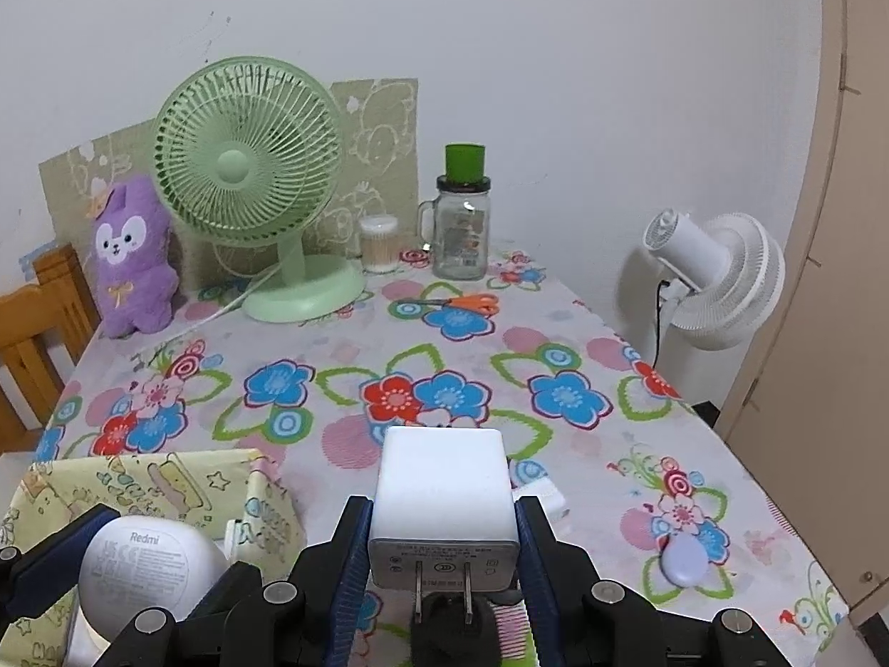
**Question:** Is it the white plug adapter at (x=444, y=519) or the green fan at (x=246, y=140) that's farther from the camera?
**Answer:** green fan

**Question:** Quick check: the white plug adapter at (x=444, y=519) wider than 20 mm? True or false?
**Answer:** True

